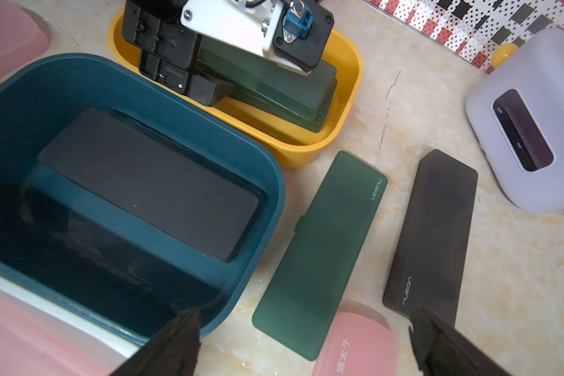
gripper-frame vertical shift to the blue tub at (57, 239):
down 3.5 cm
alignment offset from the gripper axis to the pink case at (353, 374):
right 4.7 cm, then down 14.7 cm
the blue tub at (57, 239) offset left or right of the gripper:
left 22.6 cm
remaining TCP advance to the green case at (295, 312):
8.4 cm
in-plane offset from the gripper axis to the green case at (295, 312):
left 0.8 cm, then down 9.7 cm
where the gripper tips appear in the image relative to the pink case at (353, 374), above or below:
above
